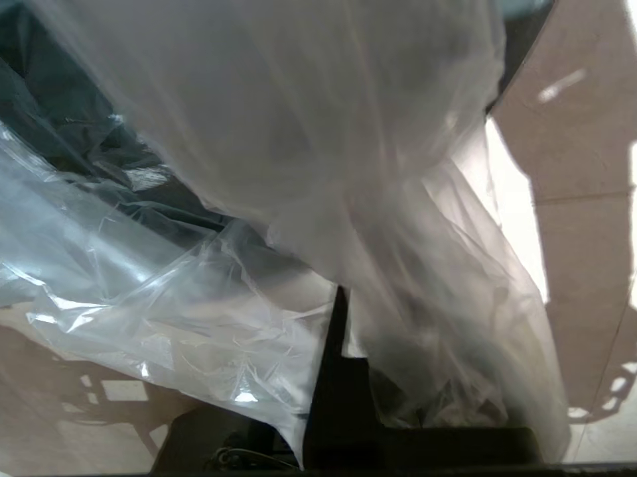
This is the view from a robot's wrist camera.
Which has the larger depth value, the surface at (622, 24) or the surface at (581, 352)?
surface at (581, 352)
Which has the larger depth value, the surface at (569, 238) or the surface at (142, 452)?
surface at (142, 452)
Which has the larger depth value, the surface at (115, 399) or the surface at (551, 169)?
surface at (115, 399)
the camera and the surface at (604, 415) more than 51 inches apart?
no
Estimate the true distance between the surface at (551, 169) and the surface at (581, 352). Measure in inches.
12
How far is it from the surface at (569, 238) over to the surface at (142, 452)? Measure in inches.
33
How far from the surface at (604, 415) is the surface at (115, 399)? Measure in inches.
31
